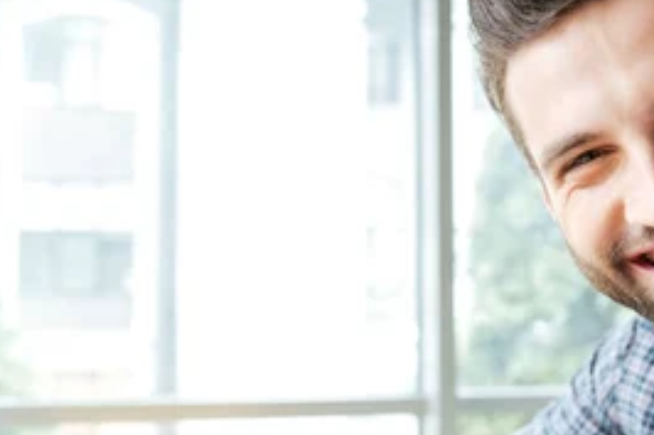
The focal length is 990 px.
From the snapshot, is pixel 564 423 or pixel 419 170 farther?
pixel 419 170

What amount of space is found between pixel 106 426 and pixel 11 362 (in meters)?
0.35

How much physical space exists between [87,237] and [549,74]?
2352 mm

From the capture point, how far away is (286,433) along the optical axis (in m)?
3.27

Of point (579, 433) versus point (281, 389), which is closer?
point (579, 433)

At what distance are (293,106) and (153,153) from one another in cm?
48

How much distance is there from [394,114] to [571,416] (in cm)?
214

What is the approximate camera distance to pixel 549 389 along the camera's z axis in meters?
3.37

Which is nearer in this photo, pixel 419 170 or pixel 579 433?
pixel 579 433

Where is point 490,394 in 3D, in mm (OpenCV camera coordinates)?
(558, 604, 3309)

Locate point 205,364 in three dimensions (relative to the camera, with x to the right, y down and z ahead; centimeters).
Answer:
(-39, 48, 324)

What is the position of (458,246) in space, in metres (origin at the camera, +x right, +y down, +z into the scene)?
(0.45, 0.10, 3.34)

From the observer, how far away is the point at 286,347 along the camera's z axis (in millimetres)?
3281

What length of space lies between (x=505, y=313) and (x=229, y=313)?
0.94m

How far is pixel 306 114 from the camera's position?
3343mm

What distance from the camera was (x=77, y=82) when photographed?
3.24 metres

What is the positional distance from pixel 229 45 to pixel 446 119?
2.45 ft

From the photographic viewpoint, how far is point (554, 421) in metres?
1.38

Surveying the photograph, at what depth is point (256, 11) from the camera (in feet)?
11.0

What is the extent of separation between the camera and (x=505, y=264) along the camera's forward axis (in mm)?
3402

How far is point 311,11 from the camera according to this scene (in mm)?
3380
